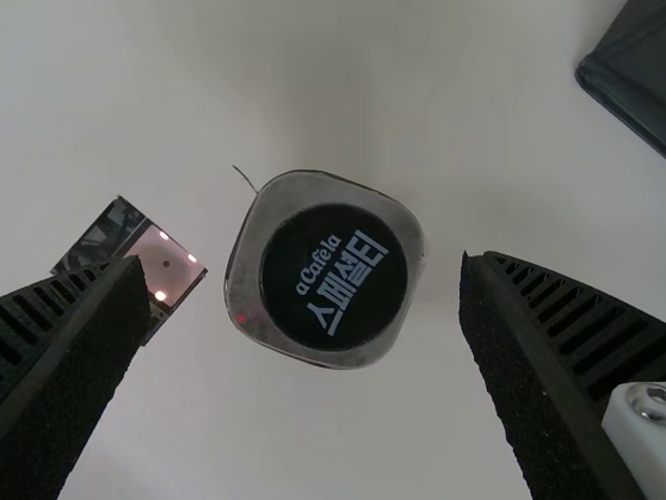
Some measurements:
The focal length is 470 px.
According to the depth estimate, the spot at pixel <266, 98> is 281 millimetres from the camera.
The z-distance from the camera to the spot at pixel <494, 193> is 290 millimetres.
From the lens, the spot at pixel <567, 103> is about 293 millimetres away.
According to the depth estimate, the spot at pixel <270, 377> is 282 millimetres from the camera.
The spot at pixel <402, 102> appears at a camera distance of 286 millimetres.
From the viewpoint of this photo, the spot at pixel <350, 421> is 284 millimetres away.
